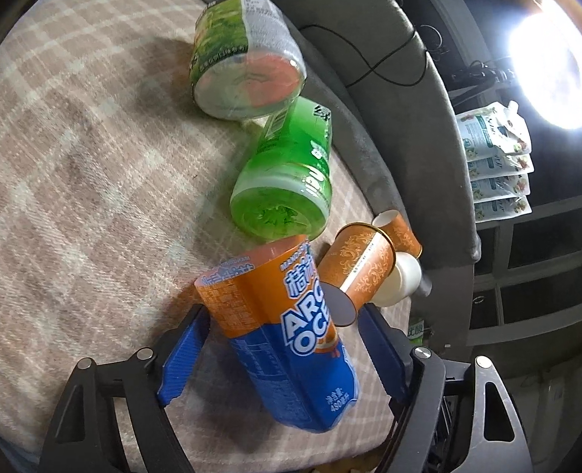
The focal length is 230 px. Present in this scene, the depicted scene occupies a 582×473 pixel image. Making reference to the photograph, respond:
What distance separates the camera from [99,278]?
82mm

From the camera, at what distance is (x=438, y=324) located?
0.71 metres

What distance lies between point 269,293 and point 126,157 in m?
0.11

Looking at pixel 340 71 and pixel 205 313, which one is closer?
pixel 205 313

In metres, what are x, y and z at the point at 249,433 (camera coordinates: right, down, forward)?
(-0.029, 0.142, 0.121)

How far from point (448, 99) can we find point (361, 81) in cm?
13.7

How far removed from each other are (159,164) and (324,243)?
0.18 m

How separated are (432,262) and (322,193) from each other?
495 millimetres

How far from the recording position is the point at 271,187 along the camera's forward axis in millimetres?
123

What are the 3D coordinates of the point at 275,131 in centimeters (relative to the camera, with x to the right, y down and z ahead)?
(-1.0, -7.4, 15.3)

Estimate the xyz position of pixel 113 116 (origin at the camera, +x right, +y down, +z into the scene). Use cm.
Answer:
(-10.4, -7.2, 9.3)

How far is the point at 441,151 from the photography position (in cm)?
29.9

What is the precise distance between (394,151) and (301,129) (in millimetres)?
249

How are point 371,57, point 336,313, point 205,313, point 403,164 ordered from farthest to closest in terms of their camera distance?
point 403,164, point 371,57, point 336,313, point 205,313

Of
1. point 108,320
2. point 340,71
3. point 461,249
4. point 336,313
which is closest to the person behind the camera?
point 108,320

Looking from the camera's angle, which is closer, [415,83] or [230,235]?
[230,235]

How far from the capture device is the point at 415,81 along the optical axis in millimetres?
234

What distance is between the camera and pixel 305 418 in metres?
0.10

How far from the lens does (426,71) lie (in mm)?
216

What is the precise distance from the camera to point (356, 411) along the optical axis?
0.771 ft

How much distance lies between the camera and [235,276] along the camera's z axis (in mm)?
87

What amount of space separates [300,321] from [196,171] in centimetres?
11.3

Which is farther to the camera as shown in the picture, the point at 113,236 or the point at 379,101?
the point at 379,101
